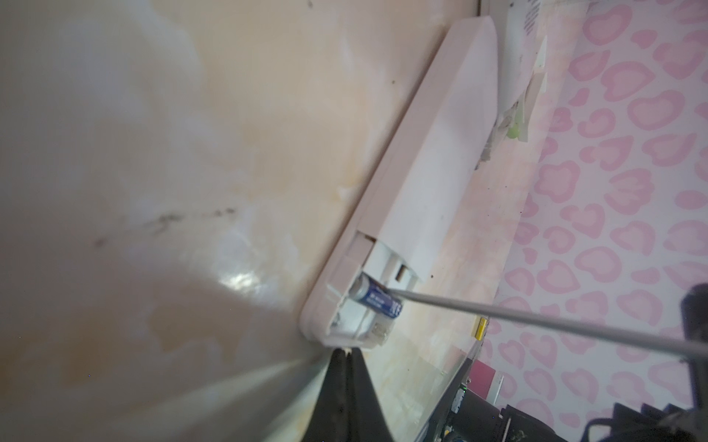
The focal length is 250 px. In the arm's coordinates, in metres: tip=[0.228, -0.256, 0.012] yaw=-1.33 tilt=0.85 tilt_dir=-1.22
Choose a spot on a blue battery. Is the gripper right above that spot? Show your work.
Blue battery: pixel (367, 292)
Where the gripper would land: (329, 353)
Error right in the picture: about 0.006 m
Error up in the picture: about 0.032 m
Picture right, in the arm's axes = (cos(yaw), sin(yaw)) = (cos(-1.33), sin(-1.33)) = (0.238, -0.971)
Picture up, in the arm's axes = (-sin(yaw), cos(yaw)) = (0.971, 0.238)
Move = error right * picture right + error up * picture up = 0.006 * (0.238, -0.971) + 0.032 * (0.971, 0.238) = (0.033, 0.002) m
New position = tip + move = (0.228, -0.256) + (0.033, 0.002) = (0.261, -0.254) m
Distance to move = sqrt(0.033^2 + 0.002^2) = 0.033 m
Lined up (within 0.02 m)? 0.033 >= 0.02, so no
